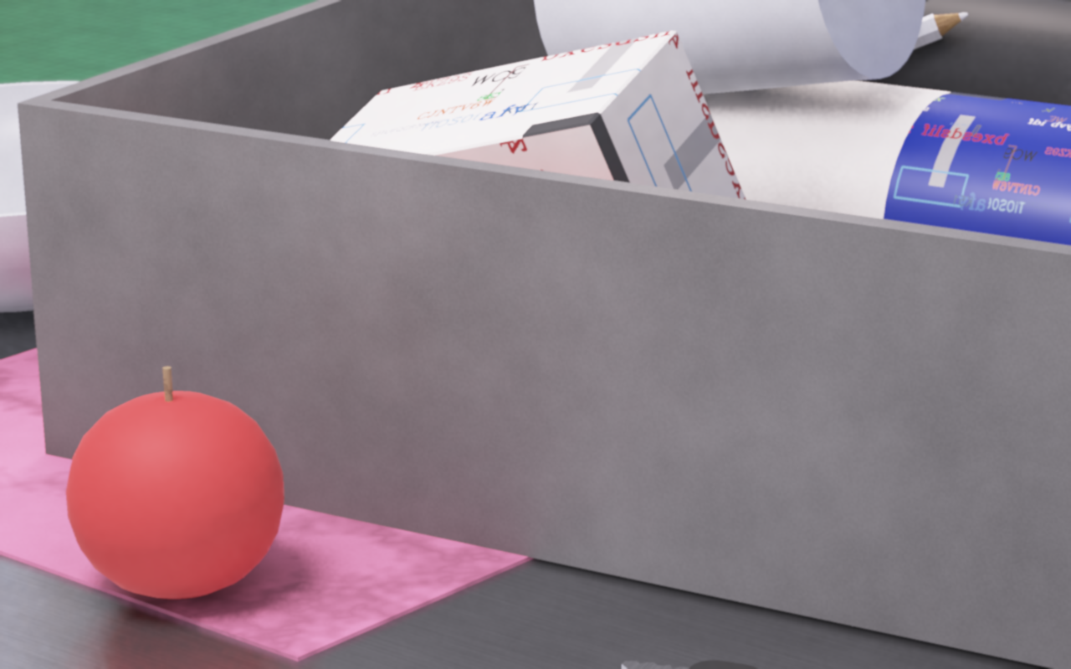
<question>does the spot at 314,125 sit further than 700 mm away from the lens
(yes/no)</question>
<answer>yes</answer>
<question>How much distance lies between the spot at 314,125 and the spot at 398,210, point to point? A rough figure will do.</question>
<answer>205 mm</answer>
<question>Tell me: the spot at 43,163 or the spot at 7,165, which is nearer the camera?</question>
<answer>the spot at 43,163</answer>
<question>What is the depth value of the spot at 249,587? A rough figure will do.</question>
<answer>1036 mm</answer>
<question>Give the depth of the spot at 423,428 relative to the camera. A rough figure will do.</question>
<answer>1060 mm</answer>
<question>At what distance from the camera does the spot at 761,511 appear? A rough figure will do.</question>
<answer>1000 mm</answer>
<question>Please tell me the depth of the spot at 398,210 as seen from the camera. A rough figure will do.</question>
<answer>1042 mm</answer>
<question>Distance of the spot at 761,511 relative to the spot at 423,428? A rough figure will do.</question>
<answer>118 mm</answer>
